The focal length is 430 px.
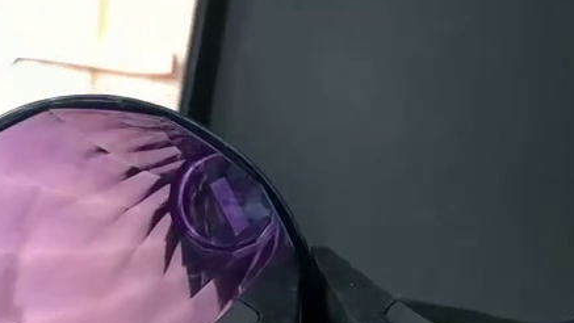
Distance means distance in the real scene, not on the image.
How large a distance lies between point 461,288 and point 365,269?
0.073 meters

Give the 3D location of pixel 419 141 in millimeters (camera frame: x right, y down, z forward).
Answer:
(101, -15, 332)

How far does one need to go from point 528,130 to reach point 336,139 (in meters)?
0.144

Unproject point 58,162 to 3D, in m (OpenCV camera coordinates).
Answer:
(-0.058, 0.000, 0.105)

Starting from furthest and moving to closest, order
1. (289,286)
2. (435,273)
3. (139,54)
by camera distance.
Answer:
1. (139,54)
2. (435,273)
3. (289,286)

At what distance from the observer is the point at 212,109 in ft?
1.107

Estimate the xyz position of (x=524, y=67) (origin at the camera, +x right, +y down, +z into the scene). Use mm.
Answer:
(180, -71, 335)

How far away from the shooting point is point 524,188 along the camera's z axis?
32.6 centimetres

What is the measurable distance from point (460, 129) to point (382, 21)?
0.102 meters

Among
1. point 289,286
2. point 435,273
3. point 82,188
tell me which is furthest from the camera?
point 435,273

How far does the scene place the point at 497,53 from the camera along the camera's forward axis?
33.6 cm

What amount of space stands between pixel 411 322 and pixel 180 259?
0.068 m

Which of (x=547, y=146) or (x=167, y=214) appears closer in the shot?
(x=167, y=214)

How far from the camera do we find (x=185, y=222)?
114 mm

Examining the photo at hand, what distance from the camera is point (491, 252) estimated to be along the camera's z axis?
32.2 centimetres

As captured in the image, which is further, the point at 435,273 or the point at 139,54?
the point at 139,54

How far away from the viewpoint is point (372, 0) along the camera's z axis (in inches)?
13.54

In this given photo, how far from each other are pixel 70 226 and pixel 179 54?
0.261 meters

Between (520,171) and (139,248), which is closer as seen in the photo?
(139,248)

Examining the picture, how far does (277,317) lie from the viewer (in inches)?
2.59

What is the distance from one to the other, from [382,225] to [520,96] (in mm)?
143

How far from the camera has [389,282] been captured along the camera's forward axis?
32.3 centimetres

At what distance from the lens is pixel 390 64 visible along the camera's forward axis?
1.111 feet
